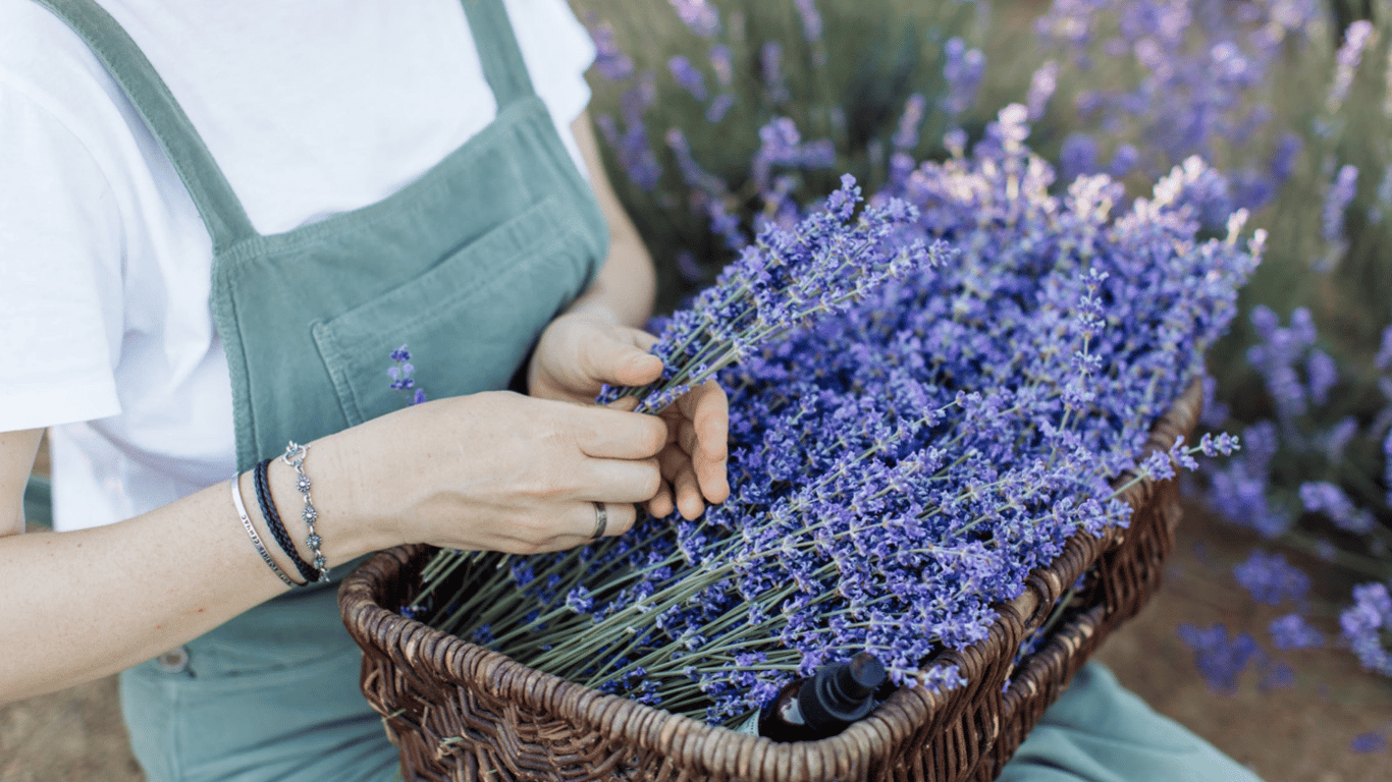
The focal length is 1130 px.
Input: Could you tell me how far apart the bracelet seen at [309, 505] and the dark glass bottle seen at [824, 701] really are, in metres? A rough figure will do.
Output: 0.25 metres.
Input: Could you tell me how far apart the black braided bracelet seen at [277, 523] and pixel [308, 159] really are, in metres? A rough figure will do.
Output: 0.21 metres.
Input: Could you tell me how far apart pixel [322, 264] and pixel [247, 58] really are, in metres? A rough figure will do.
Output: 0.11 metres.
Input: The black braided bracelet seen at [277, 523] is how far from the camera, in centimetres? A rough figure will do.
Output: 52 centimetres.
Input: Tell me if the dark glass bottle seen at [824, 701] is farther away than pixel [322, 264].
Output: No.
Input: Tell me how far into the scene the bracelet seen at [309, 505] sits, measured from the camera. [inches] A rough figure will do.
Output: 20 inches.
